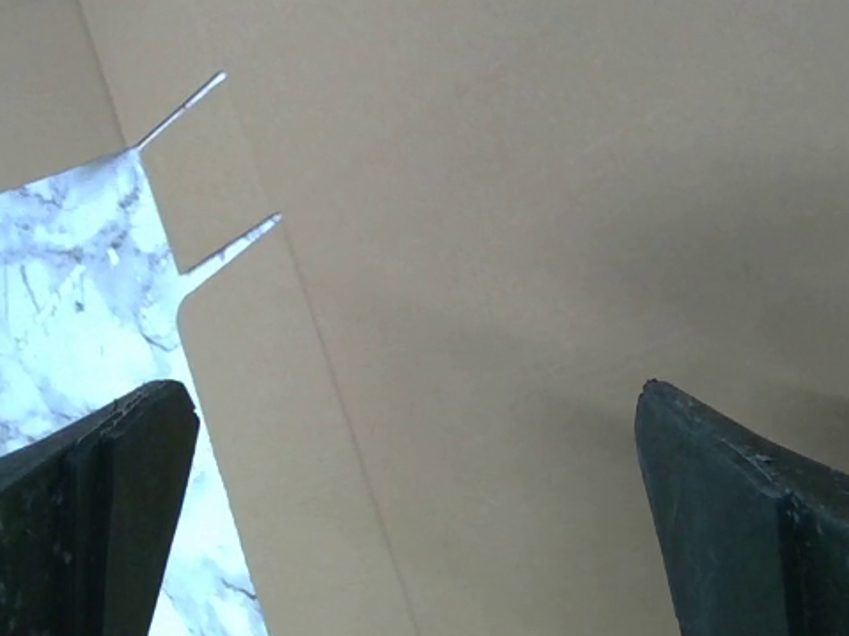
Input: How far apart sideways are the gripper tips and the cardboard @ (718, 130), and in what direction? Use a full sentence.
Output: Compared with the fingertips, the cardboard sits off to the side by 7 cm right.
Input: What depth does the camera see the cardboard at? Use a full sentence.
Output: Measured from the camera, the cardboard is 19 cm away.
